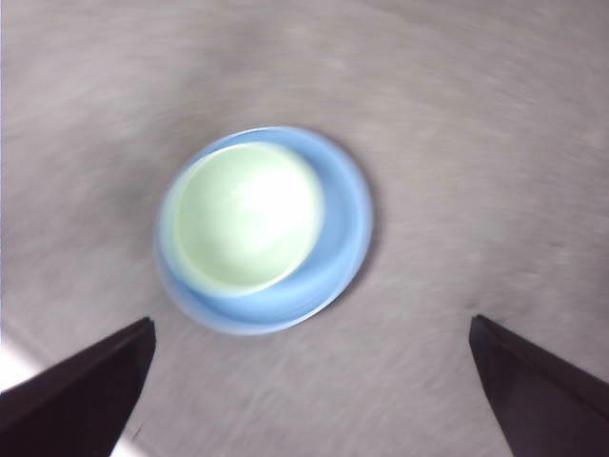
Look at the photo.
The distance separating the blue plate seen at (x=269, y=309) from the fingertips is 10in.
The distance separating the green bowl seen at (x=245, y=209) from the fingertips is 12in.
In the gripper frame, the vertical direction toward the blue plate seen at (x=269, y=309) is down.
